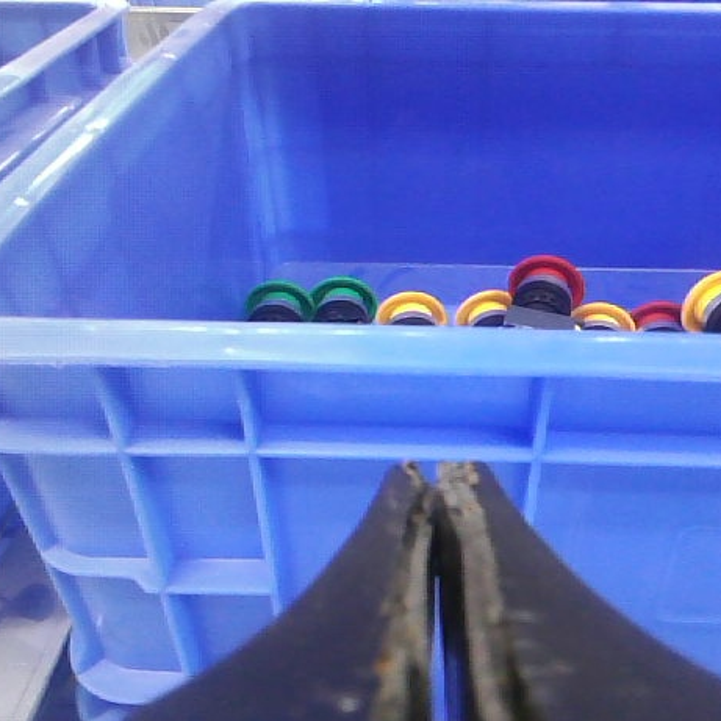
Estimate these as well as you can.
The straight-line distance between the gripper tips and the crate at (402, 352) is 5cm.
